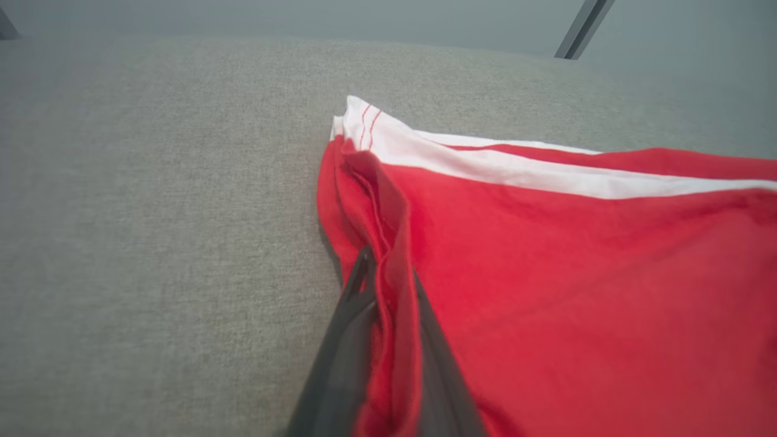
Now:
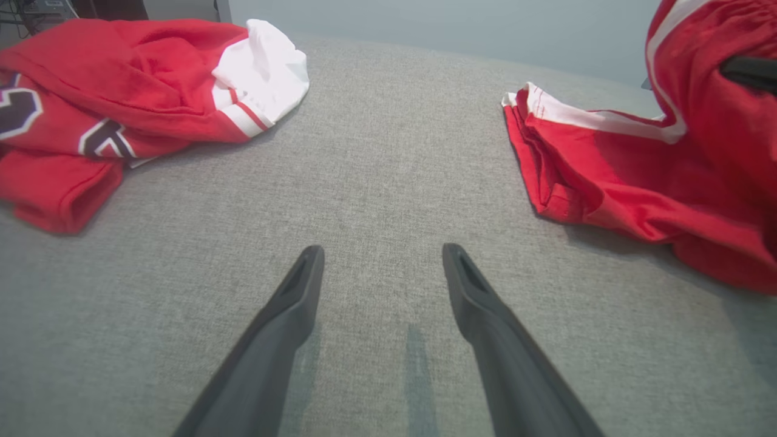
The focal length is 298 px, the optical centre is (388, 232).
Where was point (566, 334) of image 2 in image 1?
out of view
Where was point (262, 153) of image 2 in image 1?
out of view
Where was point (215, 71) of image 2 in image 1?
out of view
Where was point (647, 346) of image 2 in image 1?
out of view
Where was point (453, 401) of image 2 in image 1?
out of view
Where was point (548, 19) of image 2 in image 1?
out of view
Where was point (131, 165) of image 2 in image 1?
out of view
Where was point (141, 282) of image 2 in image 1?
out of view
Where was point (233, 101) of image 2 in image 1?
out of view
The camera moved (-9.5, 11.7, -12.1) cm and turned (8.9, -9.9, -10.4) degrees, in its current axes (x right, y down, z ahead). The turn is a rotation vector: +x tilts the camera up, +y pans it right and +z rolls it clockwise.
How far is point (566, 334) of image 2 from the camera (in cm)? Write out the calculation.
In image 1: out of view, so can't triangulate
Depth by eye ≈ 14.5 cm
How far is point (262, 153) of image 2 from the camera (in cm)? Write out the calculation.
In image 1: out of view, so can't triangulate
Depth by eye ≈ 19.3 cm
